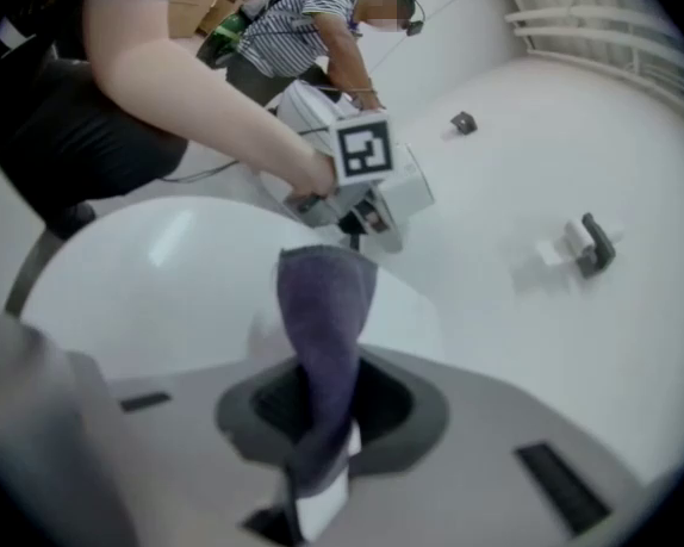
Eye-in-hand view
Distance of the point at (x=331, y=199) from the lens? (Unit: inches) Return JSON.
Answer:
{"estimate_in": 7.7}
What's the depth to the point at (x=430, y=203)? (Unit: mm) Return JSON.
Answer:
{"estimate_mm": 691}
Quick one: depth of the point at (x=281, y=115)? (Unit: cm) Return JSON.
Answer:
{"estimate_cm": 48.2}
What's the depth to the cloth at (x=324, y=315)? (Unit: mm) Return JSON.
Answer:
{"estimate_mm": 89}
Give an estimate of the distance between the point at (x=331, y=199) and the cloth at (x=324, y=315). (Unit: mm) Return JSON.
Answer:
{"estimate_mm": 150}
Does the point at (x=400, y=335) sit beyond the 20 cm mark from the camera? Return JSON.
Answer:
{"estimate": true}
